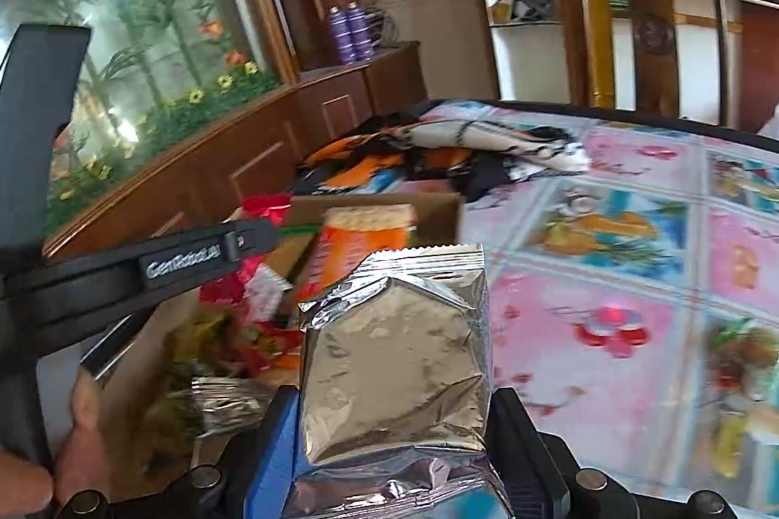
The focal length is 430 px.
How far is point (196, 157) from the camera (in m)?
1.030
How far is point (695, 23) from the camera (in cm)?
93.9
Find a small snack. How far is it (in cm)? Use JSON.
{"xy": [352, 233], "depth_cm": 26.6}
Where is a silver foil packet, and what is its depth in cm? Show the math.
Position in the image: (394, 364)
Edge pixels: (301, 400), (490, 388)
Size in the image = √((490 − 301)² + (400 − 388)²) = 189 px
Real size ≈ 5.2 cm
Distance = focal length × real size ÷ size in the image = 430 × 5.2 ÷ 189 = 11.8 cm
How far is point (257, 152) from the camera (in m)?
1.214
